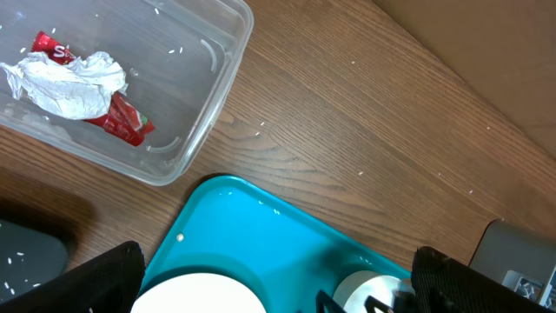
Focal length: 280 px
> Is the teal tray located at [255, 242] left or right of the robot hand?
left
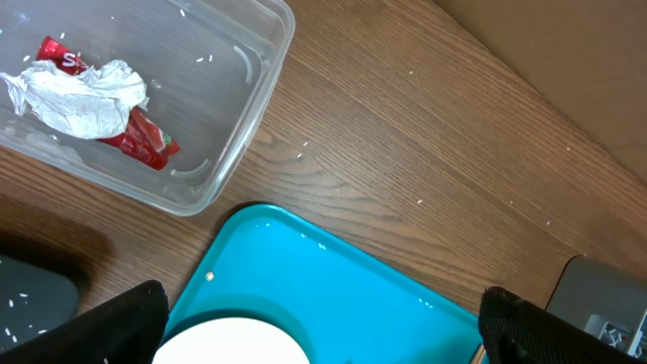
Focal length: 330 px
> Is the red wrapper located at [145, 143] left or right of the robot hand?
left
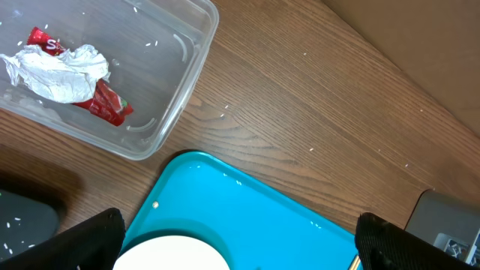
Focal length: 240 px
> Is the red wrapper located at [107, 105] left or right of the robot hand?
left
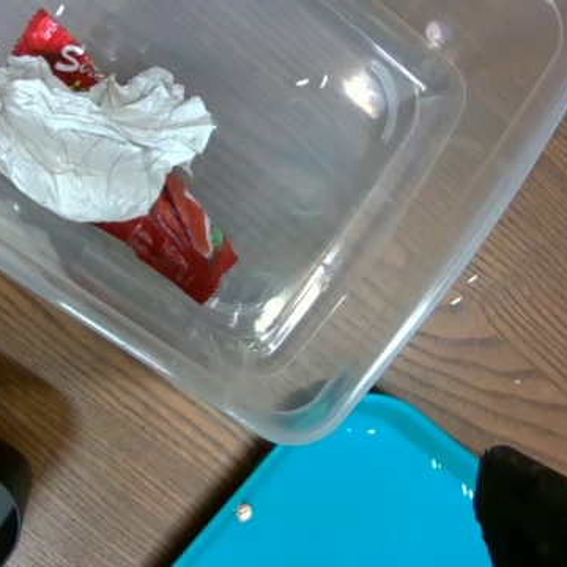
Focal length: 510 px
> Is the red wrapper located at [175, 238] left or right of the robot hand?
left
